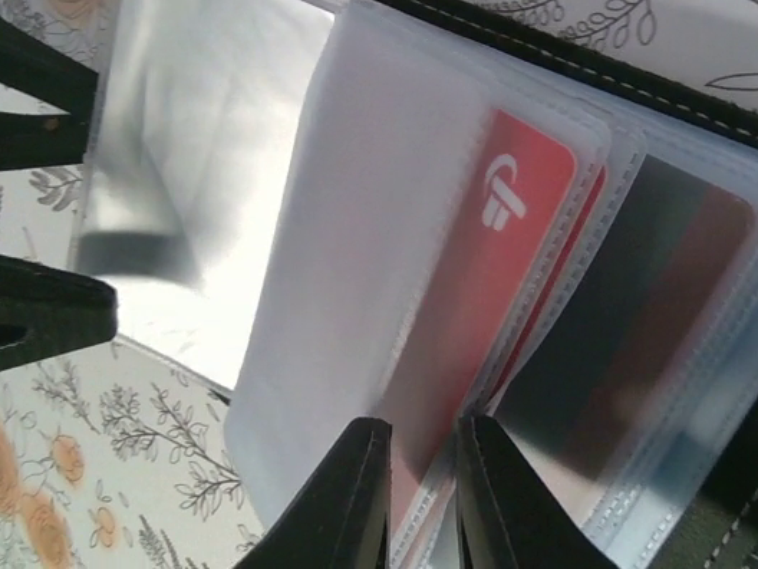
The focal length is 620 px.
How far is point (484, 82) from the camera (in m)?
0.089
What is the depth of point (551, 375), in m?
0.095
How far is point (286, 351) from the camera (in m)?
0.118
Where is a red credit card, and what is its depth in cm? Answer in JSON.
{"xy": [524, 177], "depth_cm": 8.6}
